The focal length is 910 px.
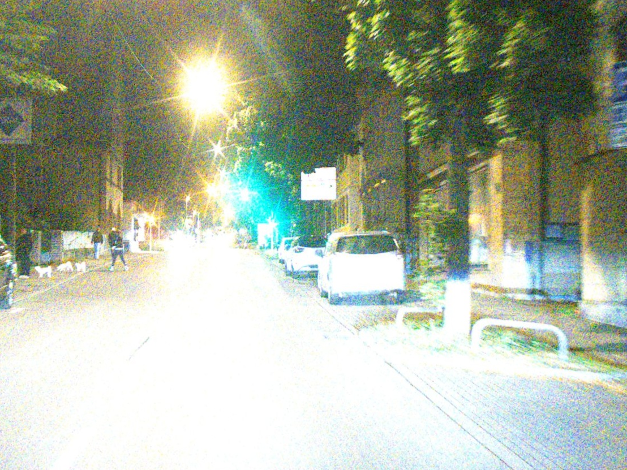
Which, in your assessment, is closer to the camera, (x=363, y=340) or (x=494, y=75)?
(x=494, y=75)

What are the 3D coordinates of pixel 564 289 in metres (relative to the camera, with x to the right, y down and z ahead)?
(5.69, 1.17, 21.19)

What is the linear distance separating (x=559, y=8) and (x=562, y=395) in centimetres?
423

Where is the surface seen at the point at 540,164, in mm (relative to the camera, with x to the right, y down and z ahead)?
(5174, -1542, 21310)

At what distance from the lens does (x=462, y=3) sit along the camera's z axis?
11037 millimetres

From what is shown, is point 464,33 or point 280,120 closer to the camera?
point 464,33

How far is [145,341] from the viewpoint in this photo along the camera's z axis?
13093 millimetres

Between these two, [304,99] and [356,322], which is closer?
[356,322]

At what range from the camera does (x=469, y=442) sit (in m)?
6.95

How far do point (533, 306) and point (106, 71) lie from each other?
170 feet

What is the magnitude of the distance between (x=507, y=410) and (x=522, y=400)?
488 mm

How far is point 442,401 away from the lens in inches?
335

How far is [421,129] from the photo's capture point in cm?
1328

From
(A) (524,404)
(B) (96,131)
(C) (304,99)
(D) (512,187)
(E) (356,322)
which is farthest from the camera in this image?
(B) (96,131)

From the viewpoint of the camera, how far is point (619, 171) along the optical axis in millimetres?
14948

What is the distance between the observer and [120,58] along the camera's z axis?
66.6 m

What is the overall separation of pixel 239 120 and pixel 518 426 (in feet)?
107

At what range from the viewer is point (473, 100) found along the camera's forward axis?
44.5ft

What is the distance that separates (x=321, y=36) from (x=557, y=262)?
21946 millimetres

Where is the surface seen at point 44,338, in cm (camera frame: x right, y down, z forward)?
(-393, 145, 1316)

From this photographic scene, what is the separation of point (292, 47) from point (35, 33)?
19.2 m

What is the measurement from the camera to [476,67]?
11.1m

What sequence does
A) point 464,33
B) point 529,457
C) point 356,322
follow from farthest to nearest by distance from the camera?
point 356,322, point 464,33, point 529,457
